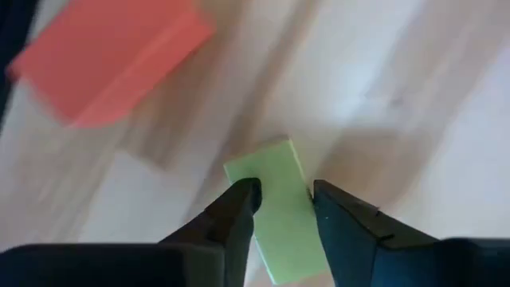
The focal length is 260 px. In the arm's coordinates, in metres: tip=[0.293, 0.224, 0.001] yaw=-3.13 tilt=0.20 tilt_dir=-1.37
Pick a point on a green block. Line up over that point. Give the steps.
Green block: at (289, 244)
Where the gripper would land: (282, 188)
Error right in the image ≈ 0.003 m
Error up in the image ≈ -0.022 m
Image right, in the arm's axes = (cos(yaw), sin(yaw)) = (cos(-3.13), sin(-3.13)) = (-1.000, -0.012)
Image up, in the arm's axes = (-sin(yaw), cos(yaw)) = (0.012, -1.000)
Move = error right × image right + error up × image up = 0.003 × (-1.000, -0.012) + (-0.022) × (0.012, -1.000) = (-0.003, 0.022) m
New position = tip + move = (0.293, 0.224) + (-0.003, 0.022) = (0.290, 0.246) m
Length of the move = √((-0.003)² + 0.022²) = 0.022 m
Lined up already (within 0.02 m)? 0.022 ≥ 0.02, so no
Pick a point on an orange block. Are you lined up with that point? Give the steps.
Orange block: at (112, 44)
Where the gripper would land: (282, 188)
Error right in the image ≈ -0.052 m
Error up in the image ≈ 0.053 m
Image right, in the arm's axes = (cos(yaw), sin(yaw)) = (cos(-3.13), sin(-3.13)) = (-1.000, -0.012)
Image up, in the arm's axes = (-sin(yaw), cos(yaw)) = (0.012, -1.000)
Move = error right × image right + error up × image up = -0.052 × (-1.000, -0.012) + 0.053 × (0.012, -1.000) = (0.053, -0.052) m
New position = tip + move = (0.293, 0.224) + (0.053, -0.052) = (0.346, 0.172) m
Length of the move = √(0.053² + (-0.052)²) = 0.074 m
Lined up (within 0.02 m)? 0.074 ≥ 0.02, so no
